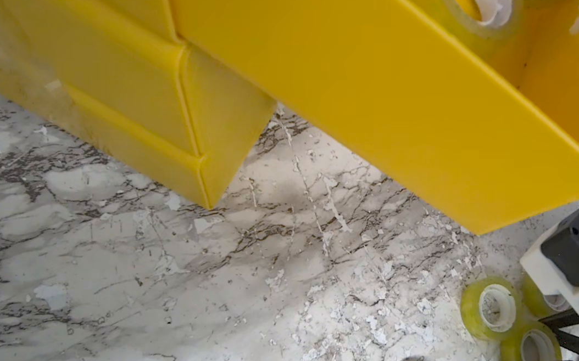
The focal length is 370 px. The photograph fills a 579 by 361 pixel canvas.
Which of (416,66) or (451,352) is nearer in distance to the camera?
(416,66)

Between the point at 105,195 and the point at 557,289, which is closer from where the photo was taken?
the point at 557,289

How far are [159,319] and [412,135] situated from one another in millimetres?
204

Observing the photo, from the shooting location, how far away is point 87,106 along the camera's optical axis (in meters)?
0.21

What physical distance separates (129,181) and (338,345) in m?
0.17

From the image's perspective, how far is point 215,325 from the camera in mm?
247

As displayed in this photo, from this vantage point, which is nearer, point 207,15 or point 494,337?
point 207,15

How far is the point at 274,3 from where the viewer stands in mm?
96

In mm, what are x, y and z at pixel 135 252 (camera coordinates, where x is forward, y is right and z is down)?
(259, -93, 45)

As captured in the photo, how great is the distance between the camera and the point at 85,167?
0.28 m

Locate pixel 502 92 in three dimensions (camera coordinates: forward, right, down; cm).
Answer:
(7.7, 4.7, -1.9)

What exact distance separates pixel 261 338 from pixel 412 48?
0.21 m

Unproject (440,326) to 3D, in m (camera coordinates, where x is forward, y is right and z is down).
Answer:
(0.259, 0.117, 0.106)

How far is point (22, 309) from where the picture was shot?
24.2cm

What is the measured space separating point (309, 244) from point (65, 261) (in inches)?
5.75

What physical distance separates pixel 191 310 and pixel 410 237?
165 millimetres

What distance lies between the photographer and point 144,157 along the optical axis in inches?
9.16

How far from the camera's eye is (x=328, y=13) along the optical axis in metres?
0.09

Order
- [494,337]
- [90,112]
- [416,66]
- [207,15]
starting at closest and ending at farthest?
[416,66]
[207,15]
[90,112]
[494,337]

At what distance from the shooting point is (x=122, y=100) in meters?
0.18

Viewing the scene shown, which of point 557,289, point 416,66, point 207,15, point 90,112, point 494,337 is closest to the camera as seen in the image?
point 416,66

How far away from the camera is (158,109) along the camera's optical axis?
169 millimetres

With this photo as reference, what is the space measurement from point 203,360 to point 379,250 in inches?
5.52
